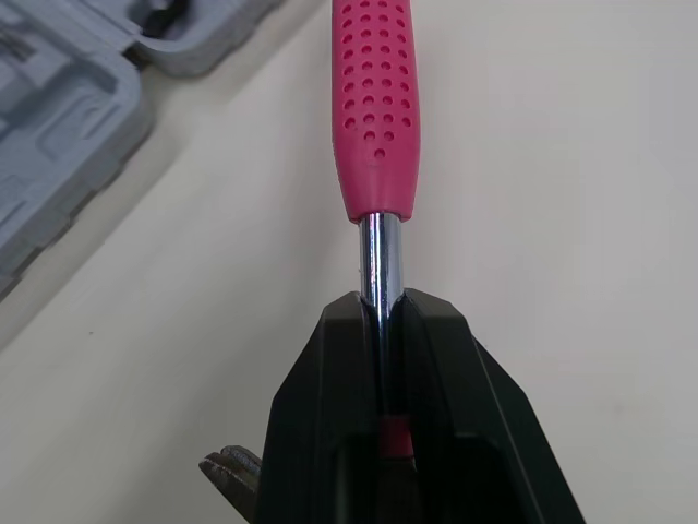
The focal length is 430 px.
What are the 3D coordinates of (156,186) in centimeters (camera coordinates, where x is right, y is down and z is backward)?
(-6.9, -2.9, -15.2)

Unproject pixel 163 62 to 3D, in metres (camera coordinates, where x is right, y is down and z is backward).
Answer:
(-0.069, -0.074, -0.155)

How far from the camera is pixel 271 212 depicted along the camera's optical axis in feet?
0.507

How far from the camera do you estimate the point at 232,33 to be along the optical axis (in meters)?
0.159

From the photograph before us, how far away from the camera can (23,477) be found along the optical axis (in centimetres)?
13.1

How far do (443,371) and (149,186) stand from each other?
0.426 ft

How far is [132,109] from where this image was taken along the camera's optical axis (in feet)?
0.457

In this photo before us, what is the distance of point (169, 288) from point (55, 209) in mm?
43

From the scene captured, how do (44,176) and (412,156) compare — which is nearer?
(412,156)

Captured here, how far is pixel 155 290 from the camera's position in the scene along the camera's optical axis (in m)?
0.145

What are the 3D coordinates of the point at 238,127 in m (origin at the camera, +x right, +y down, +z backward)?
(-0.042, -0.052, -0.159)

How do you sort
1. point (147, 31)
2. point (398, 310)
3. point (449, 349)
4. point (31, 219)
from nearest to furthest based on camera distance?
point (449, 349) → point (398, 310) → point (31, 219) → point (147, 31)

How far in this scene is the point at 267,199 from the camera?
0.155m

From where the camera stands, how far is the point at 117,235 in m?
0.147

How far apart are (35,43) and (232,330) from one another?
12.3cm

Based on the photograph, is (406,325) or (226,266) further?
(226,266)

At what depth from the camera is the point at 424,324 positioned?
0.074m

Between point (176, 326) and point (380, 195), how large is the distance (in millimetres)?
88

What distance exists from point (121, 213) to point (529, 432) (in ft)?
0.472

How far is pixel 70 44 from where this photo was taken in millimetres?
145

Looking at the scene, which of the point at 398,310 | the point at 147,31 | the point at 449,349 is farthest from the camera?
the point at 147,31

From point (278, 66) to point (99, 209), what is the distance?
85 mm

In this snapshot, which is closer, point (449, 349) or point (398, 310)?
point (449, 349)
